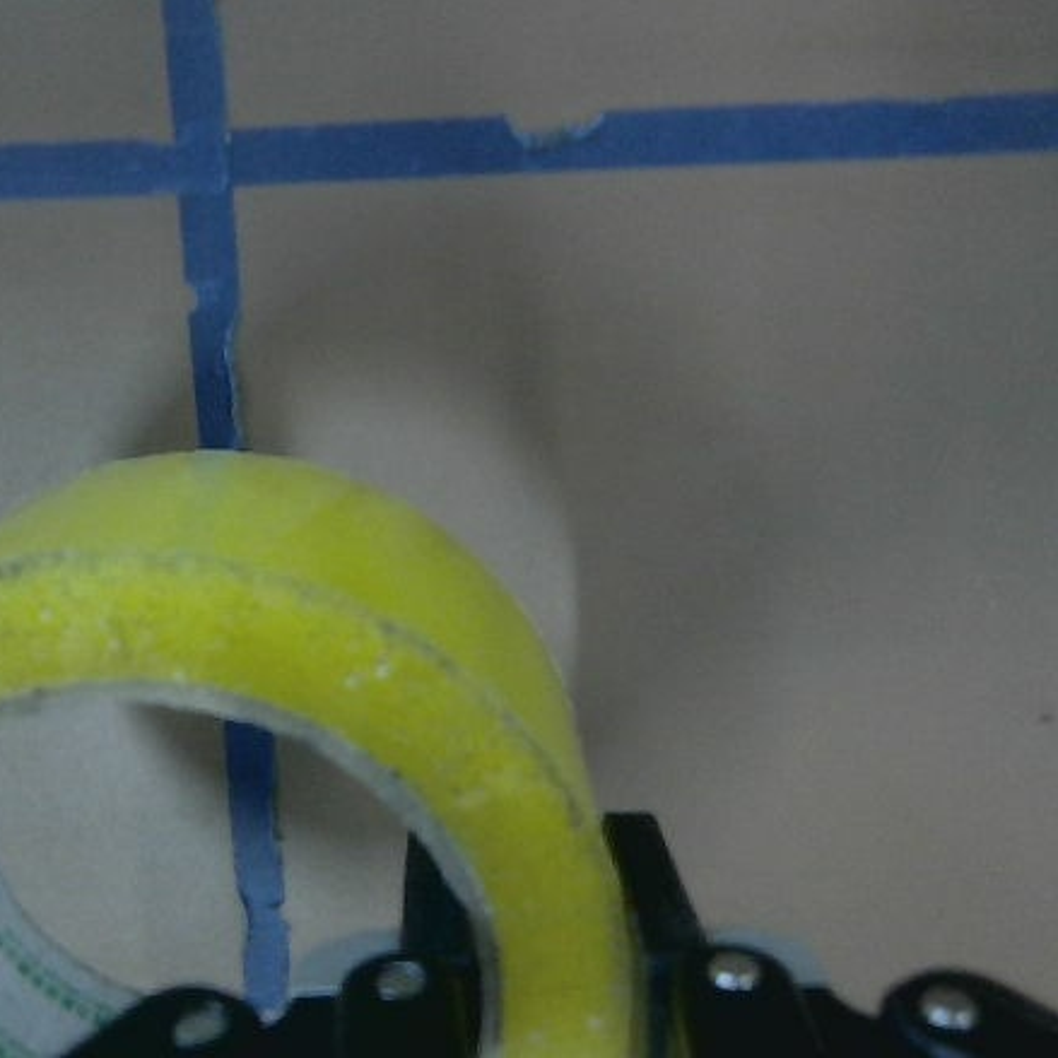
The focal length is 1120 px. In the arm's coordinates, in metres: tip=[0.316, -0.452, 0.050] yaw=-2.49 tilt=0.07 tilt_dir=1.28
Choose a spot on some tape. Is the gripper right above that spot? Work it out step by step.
Tape: at (271, 594)
Going straight down, the gripper lands at: (534, 886)
Offset right in the picture ≈ -0.027 m
Offset up in the picture ≈ 0.053 m
Picture right, in the arm's axes = (cos(yaw), sin(yaw)) = (cos(-2.49), sin(-2.49)) = (-0.795, -0.606)
Picture up, in the arm's axes = (-sin(yaw), cos(yaw)) = (0.606, -0.795)
Move = offset right · picture right + offset up · picture up = -0.027 · (-0.795, -0.606) + 0.053 · (0.606, -0.795) = (0.054, -0.026) m
Goal = tip + move = (0.316, -0.452) + (0.054, -0.026) = (0.370, -0.478) m
Distance to move = √(0.054² + (-0.026)²) = 0.060 m
Lined up (within 0.02 m)? 0.060 ≥ 0.02, so no
